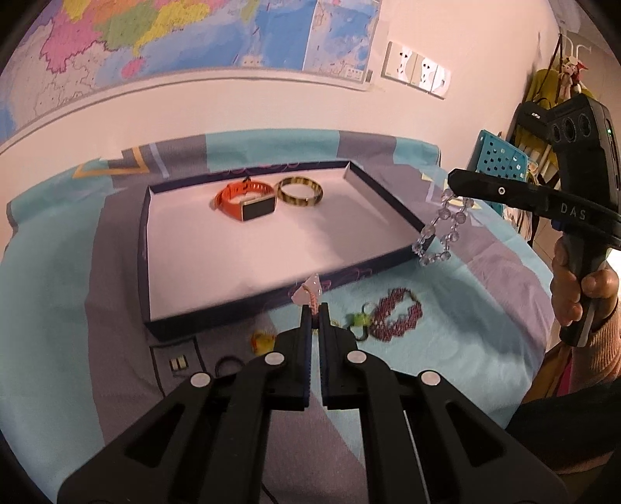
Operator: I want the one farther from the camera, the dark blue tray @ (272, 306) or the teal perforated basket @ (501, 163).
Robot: The teal perforated basket, I'd say.
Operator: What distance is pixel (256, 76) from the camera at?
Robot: Somewhere near 29.6cm.
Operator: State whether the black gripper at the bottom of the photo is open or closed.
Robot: Nearly closed
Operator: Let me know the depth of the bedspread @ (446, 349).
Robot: About 18.3cm from the camera.
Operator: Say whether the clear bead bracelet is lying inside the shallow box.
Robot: No, it's hanging from the tool
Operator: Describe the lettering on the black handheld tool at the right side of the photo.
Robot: It has the letters "DAS" printed in a light colour.
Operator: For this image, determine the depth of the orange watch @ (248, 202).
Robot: Close to 24.2cm.
